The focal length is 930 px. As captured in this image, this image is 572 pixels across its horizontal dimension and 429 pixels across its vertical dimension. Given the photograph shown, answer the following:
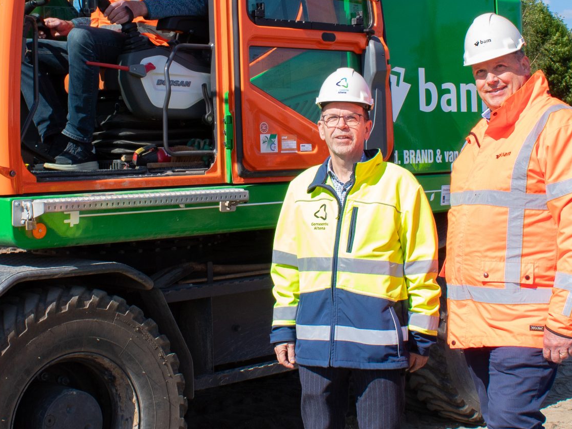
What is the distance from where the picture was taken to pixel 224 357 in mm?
4722

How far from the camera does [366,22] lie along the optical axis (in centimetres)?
502

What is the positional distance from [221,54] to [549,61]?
3117cm

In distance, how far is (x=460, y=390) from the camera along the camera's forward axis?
5664 mm

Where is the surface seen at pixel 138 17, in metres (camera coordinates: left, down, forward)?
(0.68, -0.90, 4.21)

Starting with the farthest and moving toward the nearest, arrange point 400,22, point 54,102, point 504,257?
point 400,22
point 54,102
point 504,257

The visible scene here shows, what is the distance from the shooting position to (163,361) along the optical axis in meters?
4.14

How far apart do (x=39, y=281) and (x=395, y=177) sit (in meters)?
1.54

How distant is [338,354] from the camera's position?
356 cm

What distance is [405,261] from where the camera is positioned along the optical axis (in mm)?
3590

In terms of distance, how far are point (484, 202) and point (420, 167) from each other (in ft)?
6.67

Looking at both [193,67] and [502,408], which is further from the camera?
[193,67]

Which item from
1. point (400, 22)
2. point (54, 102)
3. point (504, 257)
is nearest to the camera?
point (504, 257)

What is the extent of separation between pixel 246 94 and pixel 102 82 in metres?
0.68

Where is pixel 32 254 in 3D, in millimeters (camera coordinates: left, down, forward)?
(1172, 185, 4287)

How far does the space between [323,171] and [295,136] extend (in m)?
0.97

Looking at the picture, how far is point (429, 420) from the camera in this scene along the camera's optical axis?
5.91m

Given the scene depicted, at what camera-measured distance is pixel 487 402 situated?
3630 mm

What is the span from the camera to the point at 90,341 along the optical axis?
12.9 feet

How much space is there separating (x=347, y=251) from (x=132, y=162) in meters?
1.19

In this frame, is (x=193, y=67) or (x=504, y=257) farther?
(x=193, y=67)

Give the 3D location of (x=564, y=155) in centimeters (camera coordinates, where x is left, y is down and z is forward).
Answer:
(-100, -21, 337)

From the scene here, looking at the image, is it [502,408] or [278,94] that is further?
[278,94]
